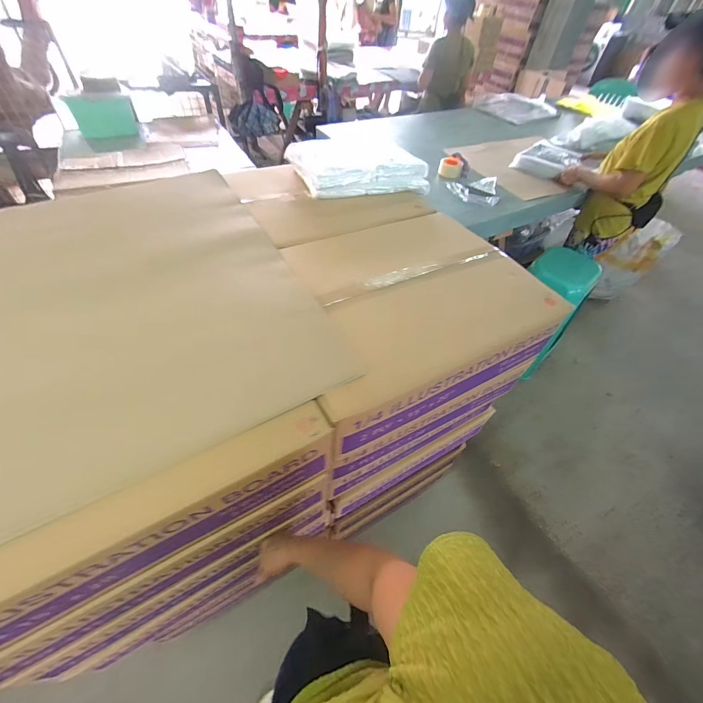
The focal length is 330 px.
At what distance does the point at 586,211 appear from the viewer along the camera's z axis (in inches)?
68.30

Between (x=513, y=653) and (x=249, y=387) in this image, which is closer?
(x=513, y=653)

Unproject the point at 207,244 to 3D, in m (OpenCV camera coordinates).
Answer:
(-0.306, -0.228, 0.695)

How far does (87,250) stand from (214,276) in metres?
0.234

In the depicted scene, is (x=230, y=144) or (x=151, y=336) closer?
(x=151, y=336)

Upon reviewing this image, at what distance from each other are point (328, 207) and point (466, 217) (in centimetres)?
90.5

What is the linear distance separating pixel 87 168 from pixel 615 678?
196.7cm

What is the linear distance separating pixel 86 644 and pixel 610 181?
7.489 feet

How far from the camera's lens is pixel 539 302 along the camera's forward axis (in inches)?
25.07

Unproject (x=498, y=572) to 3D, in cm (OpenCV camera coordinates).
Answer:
(8.5, 12.7, 18.8)

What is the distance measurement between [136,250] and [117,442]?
38.5 cm

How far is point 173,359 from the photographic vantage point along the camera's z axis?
695 mm

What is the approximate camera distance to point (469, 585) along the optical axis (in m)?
0.181

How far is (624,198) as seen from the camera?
1.517 m

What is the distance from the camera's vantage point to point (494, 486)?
168.1cm

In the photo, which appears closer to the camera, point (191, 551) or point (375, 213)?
point (191, 551)

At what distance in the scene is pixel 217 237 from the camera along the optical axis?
70.6 cm

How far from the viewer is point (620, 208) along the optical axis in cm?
159.2

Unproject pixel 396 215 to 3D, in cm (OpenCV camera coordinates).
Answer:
(11.7, -35.3, 85.0)

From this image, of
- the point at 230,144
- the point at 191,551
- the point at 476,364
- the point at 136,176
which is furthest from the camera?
the point at 230,144

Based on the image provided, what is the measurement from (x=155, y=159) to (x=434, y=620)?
1.975 metres

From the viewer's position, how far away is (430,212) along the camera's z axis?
0.875 m

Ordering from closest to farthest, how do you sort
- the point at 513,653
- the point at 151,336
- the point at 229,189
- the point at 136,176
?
the point at 513,653
the point at 151,336
the point at 229,189
the point at 136,176
